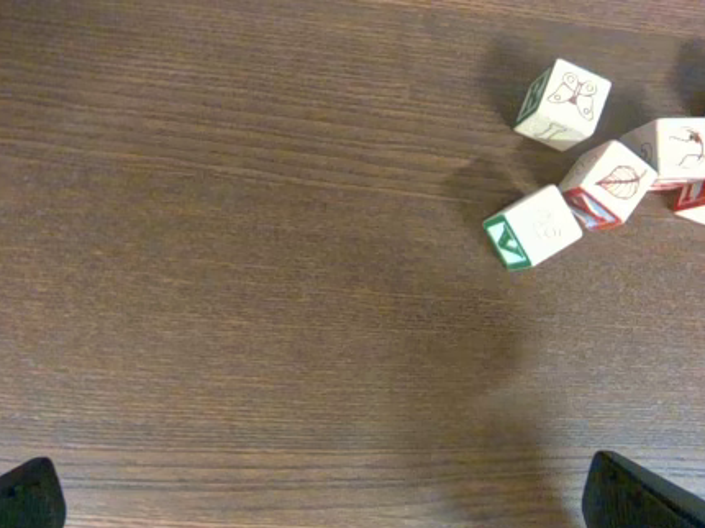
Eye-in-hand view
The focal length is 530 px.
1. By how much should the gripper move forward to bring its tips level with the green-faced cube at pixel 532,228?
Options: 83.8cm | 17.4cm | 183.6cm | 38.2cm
17.4cm
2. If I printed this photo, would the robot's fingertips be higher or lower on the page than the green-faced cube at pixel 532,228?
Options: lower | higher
lower
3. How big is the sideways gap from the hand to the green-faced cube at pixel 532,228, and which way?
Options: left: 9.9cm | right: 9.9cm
right: 9.9cm
